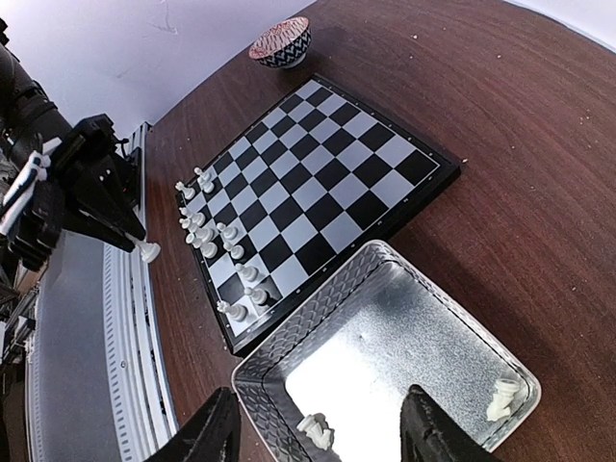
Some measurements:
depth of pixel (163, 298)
Approximately 402 millimeters.
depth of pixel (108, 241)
Approximately 227 millimeters.
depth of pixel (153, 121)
Approximately 753 millimeters.
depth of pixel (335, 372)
Approximately 257 millimeters.
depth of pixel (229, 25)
Approximately 644 millimeters.
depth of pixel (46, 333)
Approximately 543 millimeters.
